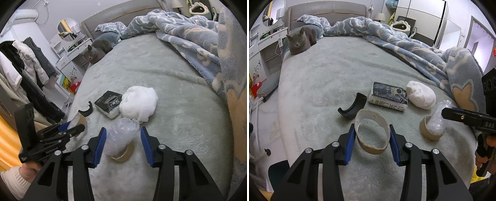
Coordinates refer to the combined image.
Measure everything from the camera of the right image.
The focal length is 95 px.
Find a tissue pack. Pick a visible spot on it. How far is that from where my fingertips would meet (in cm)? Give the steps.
Where the fingertips would meet: pixel (371, 127), depth ≈ 13.1 cm
Tissue pack: pixel (388, 96), depth ≈ 16.8 cm
Forward = object depth − fingertip depth = 16.8 − 13.1 = 3.7 cm
Right of the fingertips ≈ 3.1 cm
Down from the fingertips ≈ -4.5 cm
Distance = √(forward² + right² + down²) = √(3.7² + 3.1² + (-4.5)²) = 6.6 cm
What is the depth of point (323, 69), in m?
0.241
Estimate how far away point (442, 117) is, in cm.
12.5
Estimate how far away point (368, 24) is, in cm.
53.4
